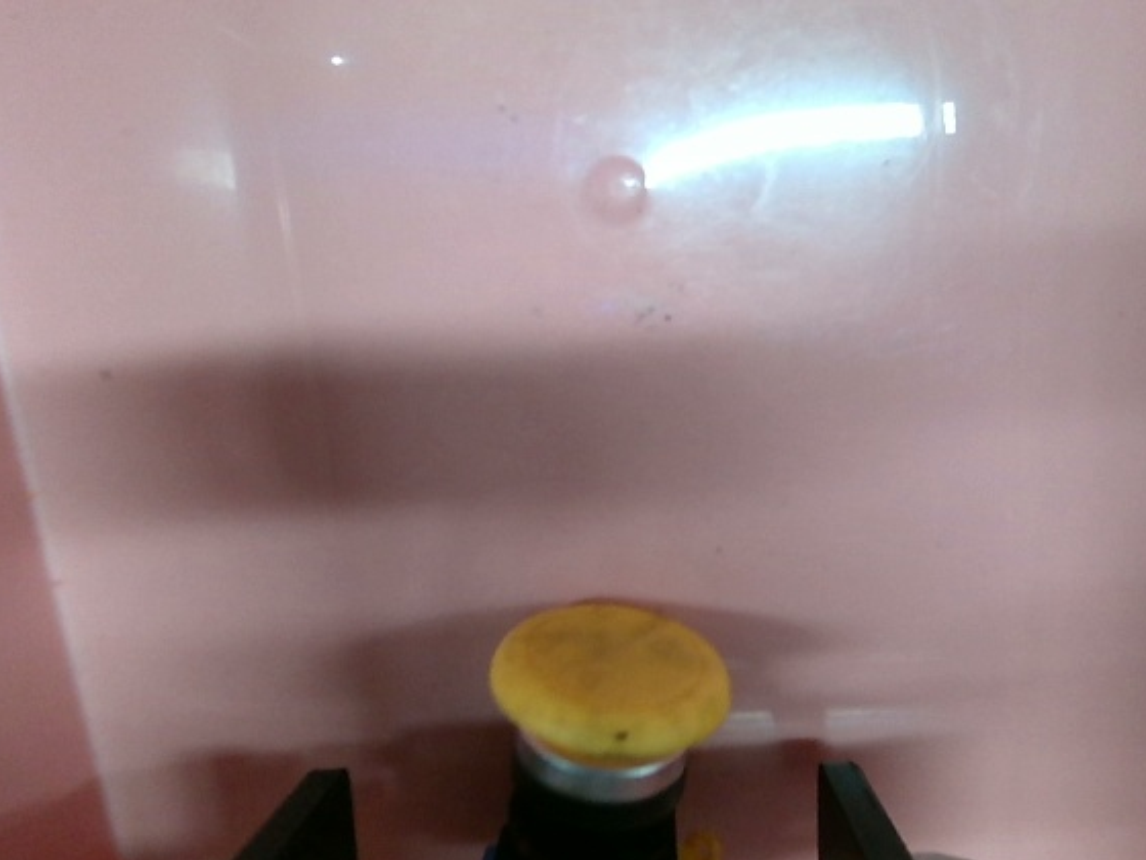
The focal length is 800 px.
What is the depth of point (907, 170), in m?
0.126
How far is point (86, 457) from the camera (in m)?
0.138
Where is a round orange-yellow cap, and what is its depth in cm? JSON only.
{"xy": [608, 689], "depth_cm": 12.6}
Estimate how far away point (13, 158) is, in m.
0.126
